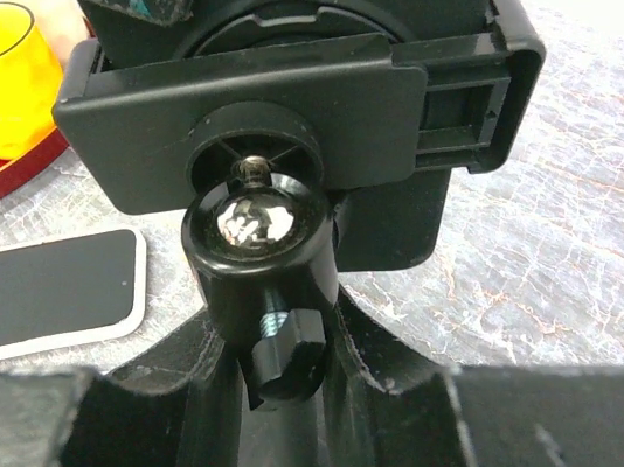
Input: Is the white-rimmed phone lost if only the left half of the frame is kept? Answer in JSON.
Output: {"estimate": "no"}
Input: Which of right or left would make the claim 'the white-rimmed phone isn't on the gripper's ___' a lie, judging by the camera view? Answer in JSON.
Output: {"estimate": "left"}
